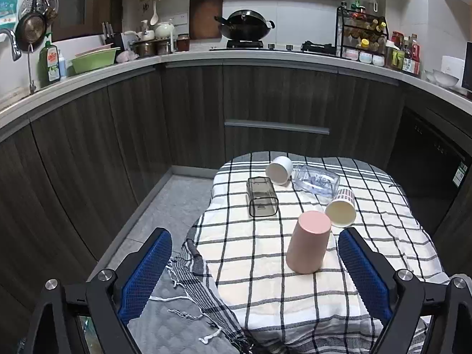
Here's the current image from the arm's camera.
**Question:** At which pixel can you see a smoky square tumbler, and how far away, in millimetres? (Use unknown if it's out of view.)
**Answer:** (262,197), 493 mm

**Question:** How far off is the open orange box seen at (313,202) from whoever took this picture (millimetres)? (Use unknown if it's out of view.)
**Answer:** unknown

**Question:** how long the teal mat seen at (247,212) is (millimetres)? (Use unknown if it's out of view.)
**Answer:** unknown

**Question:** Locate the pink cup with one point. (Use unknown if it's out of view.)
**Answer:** (307,242)

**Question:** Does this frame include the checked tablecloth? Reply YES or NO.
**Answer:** YES

